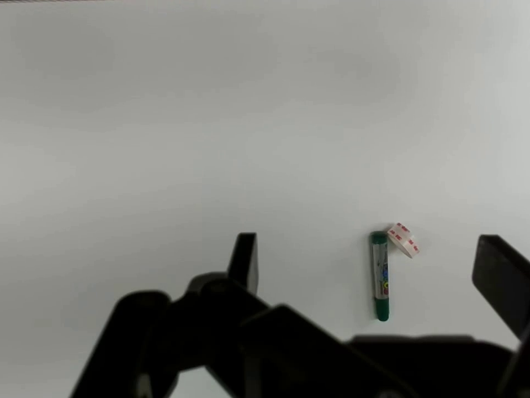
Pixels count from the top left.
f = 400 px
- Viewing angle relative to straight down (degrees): 13
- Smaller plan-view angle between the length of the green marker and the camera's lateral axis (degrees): 83
